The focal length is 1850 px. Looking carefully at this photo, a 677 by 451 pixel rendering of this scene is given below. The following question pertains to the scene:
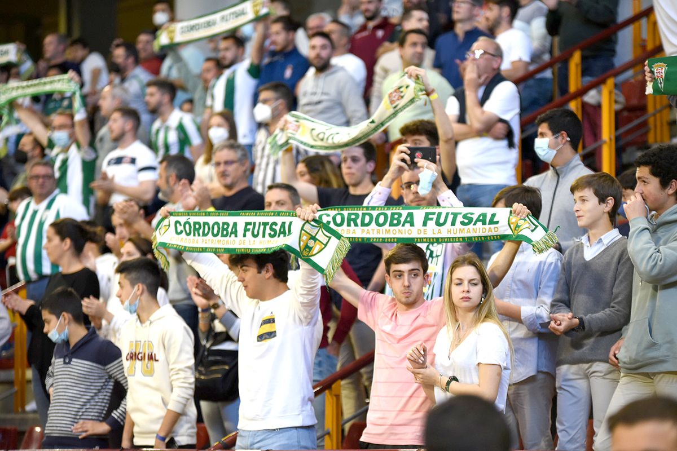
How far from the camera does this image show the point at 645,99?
17.8 m

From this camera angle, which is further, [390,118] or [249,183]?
[249,183]

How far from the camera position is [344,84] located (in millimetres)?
17228

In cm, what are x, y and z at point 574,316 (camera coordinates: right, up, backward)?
(127, -49, -993)

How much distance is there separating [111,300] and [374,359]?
3.69 m

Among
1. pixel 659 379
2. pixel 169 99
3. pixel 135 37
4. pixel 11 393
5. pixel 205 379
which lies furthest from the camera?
pixel 135 37

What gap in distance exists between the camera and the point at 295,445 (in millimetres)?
9610

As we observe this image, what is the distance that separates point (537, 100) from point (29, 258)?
190 inches

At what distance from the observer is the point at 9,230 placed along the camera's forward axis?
18.8m

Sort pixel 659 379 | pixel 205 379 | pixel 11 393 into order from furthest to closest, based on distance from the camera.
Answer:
1. pixel 11 393
2. pixel 205 379
3. pixel 659 379

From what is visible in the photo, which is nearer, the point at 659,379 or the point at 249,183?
the point at 659,379

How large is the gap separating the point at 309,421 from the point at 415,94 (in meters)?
2.70

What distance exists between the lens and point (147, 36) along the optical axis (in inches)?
975

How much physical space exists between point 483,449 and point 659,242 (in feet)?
16.7

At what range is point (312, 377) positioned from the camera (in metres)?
10.6

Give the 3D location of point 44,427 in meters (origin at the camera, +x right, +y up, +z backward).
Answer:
(-2.04, -1.40, -12.85)

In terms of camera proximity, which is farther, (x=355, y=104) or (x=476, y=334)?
(x=355, y=104)

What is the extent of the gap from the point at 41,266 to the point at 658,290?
888 cm

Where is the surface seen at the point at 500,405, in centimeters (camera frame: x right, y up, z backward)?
(78, -87, -891)

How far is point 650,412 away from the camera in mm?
4220

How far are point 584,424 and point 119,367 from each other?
3.53 m

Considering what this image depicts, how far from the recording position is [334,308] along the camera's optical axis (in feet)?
42.2

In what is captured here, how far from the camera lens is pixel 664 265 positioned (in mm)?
8636
